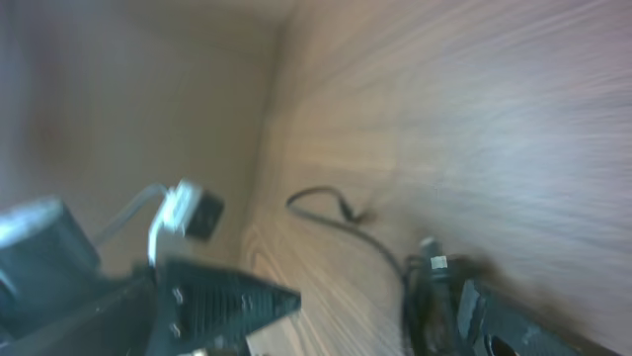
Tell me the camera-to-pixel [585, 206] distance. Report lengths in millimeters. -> around 160 millimeters
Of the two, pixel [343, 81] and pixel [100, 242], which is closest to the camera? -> pixel [343, 81]
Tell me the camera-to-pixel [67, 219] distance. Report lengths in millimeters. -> around 240 millimeters
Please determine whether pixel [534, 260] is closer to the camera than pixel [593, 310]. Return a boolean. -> false
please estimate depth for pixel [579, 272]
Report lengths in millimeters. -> around 158 millimeters
